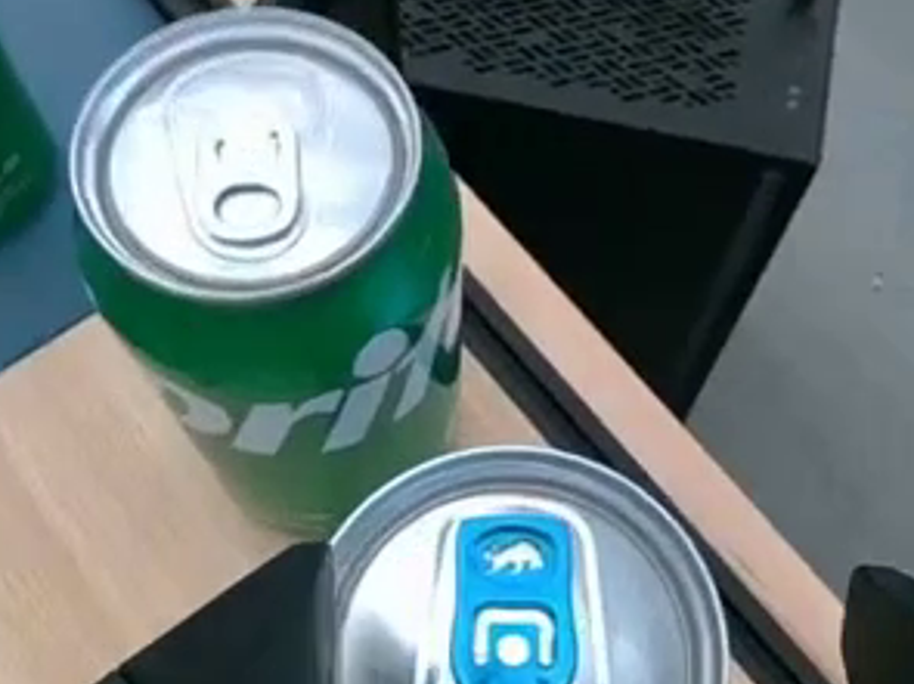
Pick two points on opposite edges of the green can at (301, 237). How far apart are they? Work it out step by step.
True size ≈ 5.9 cm
Edge pixels: (137, 358), (435, 140)
Apparent size = √((435 − 137)² + (358 − 140)²) = 369 px
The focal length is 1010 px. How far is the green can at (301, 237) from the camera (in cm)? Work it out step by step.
Depth = focal length × true size ÷ apparent size = 1010 × 5.9 ÷ 369 = 16.1 cm
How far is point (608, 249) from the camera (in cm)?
80.7
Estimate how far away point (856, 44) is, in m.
1.398
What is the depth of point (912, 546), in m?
1.124
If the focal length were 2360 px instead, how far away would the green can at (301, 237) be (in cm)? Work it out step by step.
Depth = focal length × true size ÷ apparent size = 2360 × 5.9 ÷ 369 = 37.7 cm
